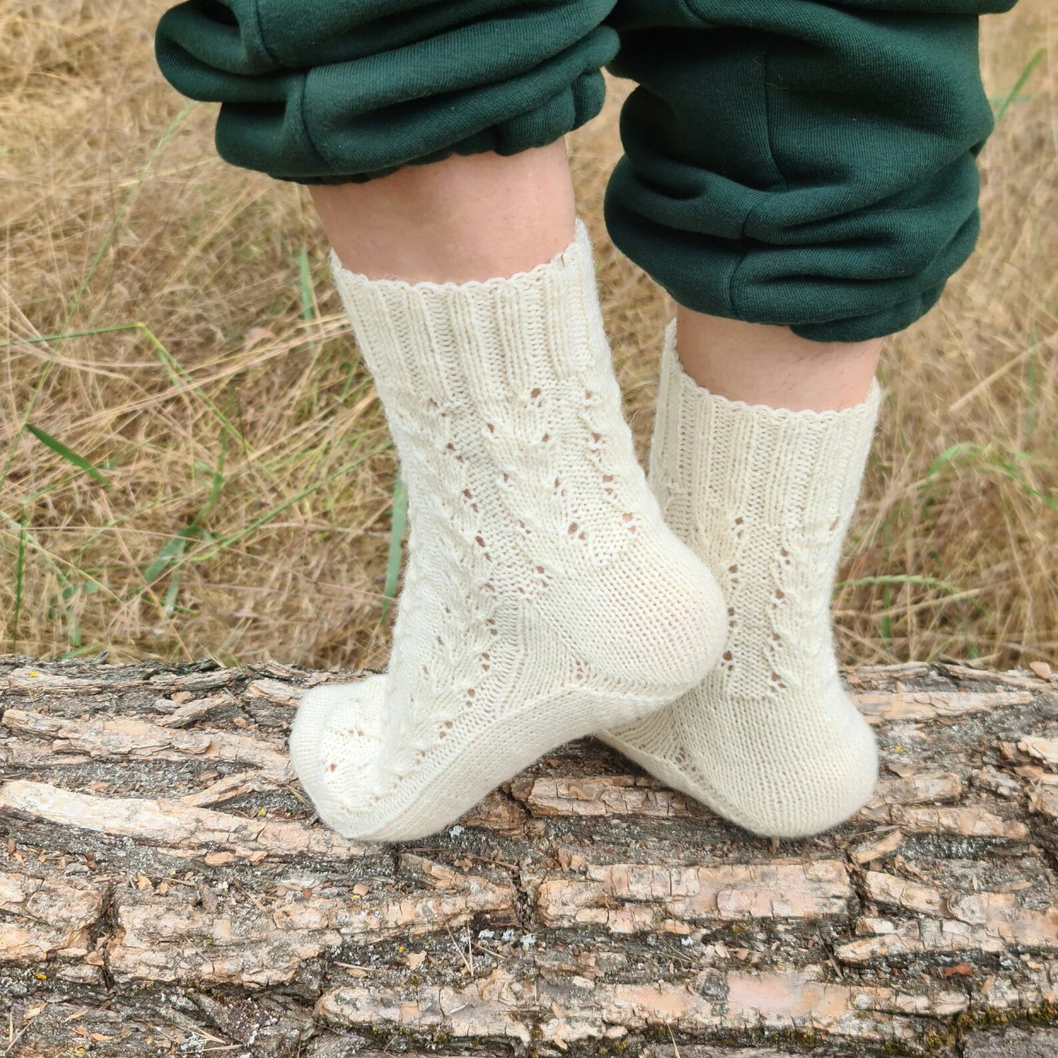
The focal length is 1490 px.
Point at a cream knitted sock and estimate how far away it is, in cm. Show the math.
Position in the image: (501, 553)
Endpoints: (459, 815), (578, 222)
Size in the image = √((578 − 459)² + (815 − 222)²) = 605 px
Real size ≈ 21.5 cm
Depth = focal length × real size ÷ size in the image = 1490 × 21.5 ÷ 605 = 53.0 cm
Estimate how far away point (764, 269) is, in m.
0.470
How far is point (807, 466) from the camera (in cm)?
53.4
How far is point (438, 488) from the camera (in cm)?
51.5
